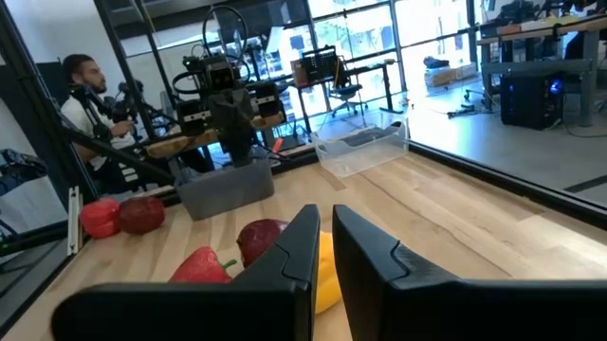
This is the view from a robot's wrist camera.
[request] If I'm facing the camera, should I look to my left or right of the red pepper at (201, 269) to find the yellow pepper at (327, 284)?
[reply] left
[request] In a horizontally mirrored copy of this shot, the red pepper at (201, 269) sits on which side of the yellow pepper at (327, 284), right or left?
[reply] right
